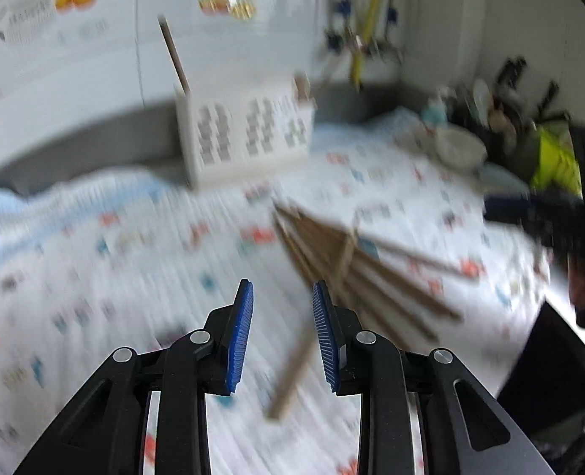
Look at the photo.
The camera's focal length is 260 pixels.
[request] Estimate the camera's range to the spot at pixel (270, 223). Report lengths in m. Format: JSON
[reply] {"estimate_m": 0.300}
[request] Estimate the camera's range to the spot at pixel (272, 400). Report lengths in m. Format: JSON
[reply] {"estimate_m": 0.164}
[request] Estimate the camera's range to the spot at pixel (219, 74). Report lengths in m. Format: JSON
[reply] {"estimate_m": 0.354}
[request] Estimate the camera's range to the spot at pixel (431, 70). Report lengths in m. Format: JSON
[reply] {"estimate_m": 0.506}
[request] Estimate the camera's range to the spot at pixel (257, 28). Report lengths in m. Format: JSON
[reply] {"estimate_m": 0.332}
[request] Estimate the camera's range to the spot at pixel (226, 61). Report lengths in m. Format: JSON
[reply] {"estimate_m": 0.346}
